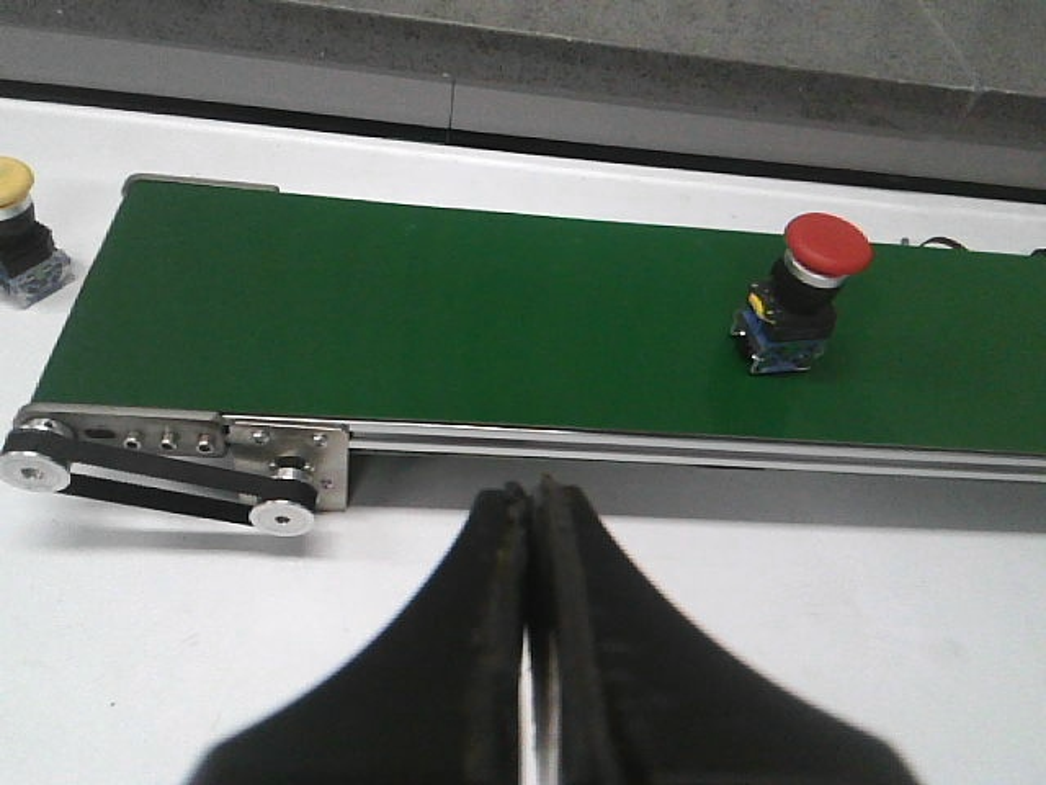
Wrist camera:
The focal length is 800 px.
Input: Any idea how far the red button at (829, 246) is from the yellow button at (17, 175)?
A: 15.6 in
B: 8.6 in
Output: A
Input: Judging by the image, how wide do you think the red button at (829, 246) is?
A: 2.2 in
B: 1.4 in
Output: B
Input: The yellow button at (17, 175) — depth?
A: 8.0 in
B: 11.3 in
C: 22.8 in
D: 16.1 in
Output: D
